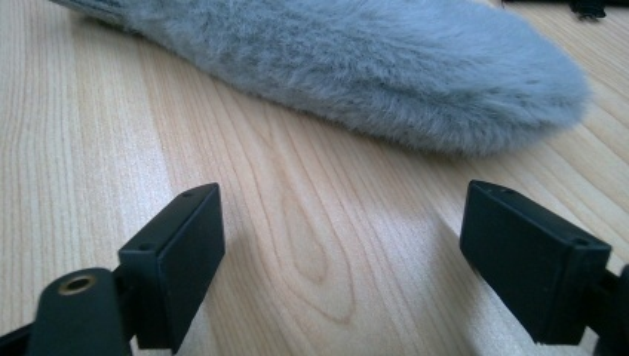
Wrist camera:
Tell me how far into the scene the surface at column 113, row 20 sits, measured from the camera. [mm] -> 144 millimeters
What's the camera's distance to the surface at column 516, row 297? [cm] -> 6.9 centimeters
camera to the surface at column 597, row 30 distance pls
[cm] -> 15.3 centimeters
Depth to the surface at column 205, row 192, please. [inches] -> 3.3 inches
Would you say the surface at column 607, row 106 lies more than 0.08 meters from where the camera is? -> Yes
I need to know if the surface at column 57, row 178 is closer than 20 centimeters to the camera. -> Yes
